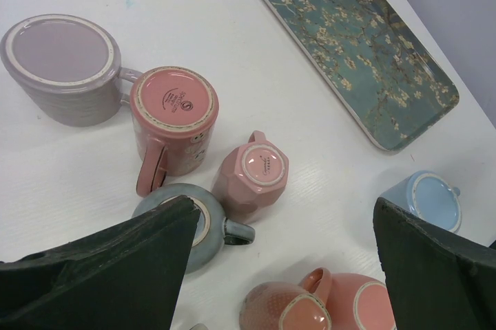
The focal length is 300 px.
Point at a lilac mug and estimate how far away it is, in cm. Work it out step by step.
Location: (62, 65)
Edges: (31, 98), (107, 31)
Apparent size = √((107 − 31)² + (98 − 31)²) = 101 px
Actual size ≈ 10.5 cm
Depth = focal length × actual size ÷ apparent size = 300 × 10.5 ÷ 101 = 31.2 cm
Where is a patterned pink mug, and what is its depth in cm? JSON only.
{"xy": [176, 113], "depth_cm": 29.7}
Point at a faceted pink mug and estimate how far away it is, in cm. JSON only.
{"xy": [255, 172], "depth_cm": 31.0}
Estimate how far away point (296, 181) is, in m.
0.450
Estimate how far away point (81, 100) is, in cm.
31.4
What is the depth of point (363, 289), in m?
0.314
